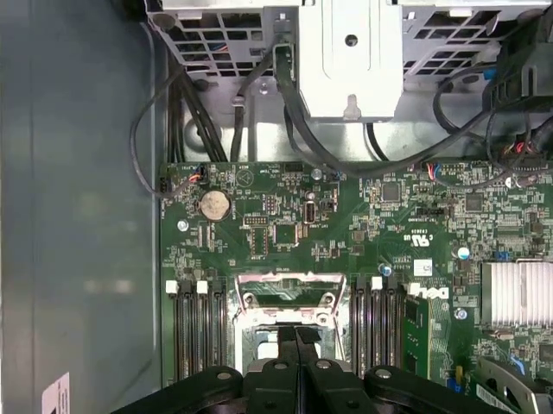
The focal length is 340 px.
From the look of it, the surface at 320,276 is 24.1 cm from the camera.
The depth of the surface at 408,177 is 24.0 cm.
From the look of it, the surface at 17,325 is 11.5 cm from the camera.
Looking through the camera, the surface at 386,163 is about 23.9 cm away.
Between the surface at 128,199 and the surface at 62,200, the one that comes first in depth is the surface at 62,200.
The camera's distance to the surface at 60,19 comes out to 14.1 cm.
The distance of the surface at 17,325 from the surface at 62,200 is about 5.0 cm.
